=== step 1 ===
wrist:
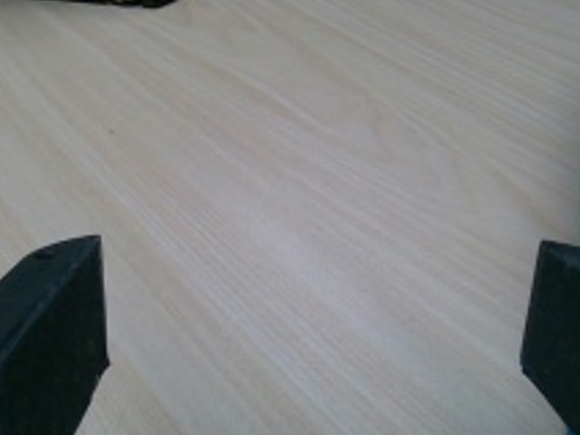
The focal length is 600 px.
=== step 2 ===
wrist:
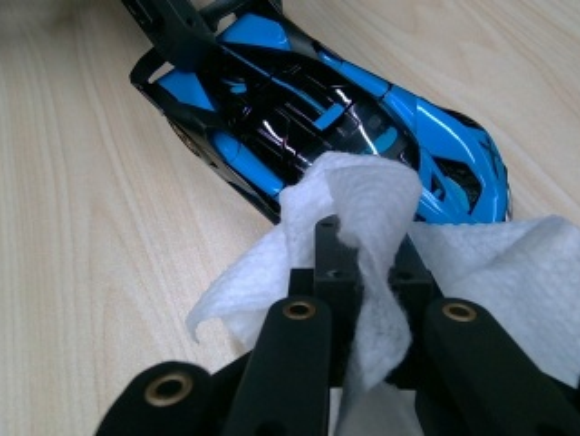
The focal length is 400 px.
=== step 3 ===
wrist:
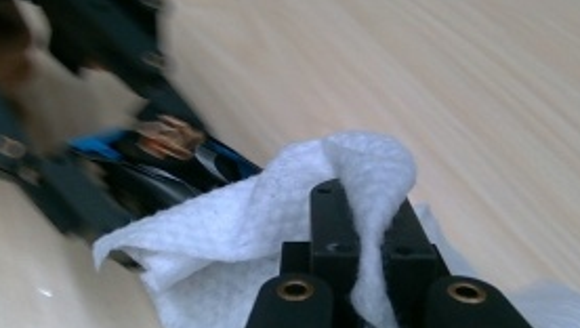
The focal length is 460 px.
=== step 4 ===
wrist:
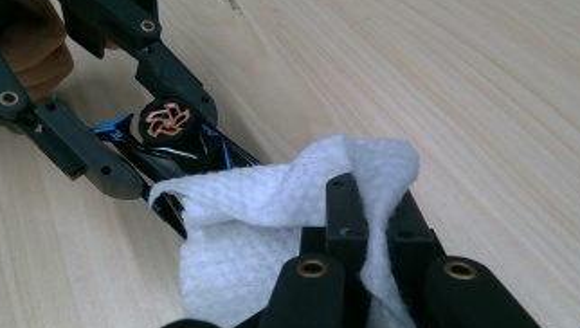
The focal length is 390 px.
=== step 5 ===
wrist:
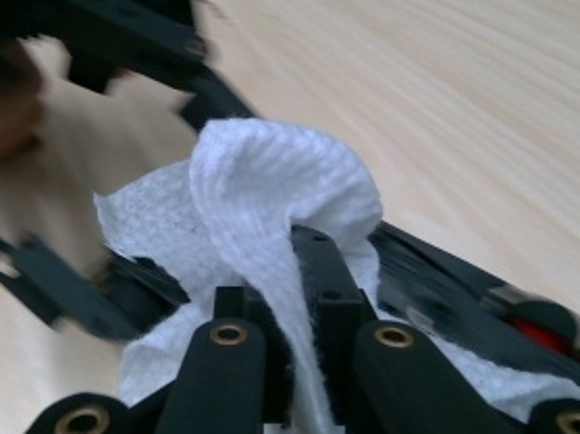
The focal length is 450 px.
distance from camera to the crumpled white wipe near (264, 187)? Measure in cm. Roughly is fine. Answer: 9
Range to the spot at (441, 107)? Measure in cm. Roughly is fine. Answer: 21
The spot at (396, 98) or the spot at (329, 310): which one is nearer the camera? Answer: spot at (329, 310)
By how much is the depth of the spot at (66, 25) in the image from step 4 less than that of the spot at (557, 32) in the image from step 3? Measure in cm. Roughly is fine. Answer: 9
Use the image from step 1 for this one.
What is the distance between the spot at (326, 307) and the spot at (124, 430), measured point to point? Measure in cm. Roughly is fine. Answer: 7
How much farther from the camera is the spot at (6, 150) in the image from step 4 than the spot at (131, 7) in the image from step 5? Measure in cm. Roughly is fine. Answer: 11
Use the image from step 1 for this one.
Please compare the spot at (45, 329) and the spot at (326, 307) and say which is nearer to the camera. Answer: spot at (45, 329)
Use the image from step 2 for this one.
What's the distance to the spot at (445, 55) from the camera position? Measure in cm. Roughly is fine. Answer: 18
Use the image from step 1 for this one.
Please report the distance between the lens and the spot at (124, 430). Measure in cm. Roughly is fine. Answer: 16
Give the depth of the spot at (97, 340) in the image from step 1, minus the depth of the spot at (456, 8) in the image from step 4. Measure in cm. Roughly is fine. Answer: -18
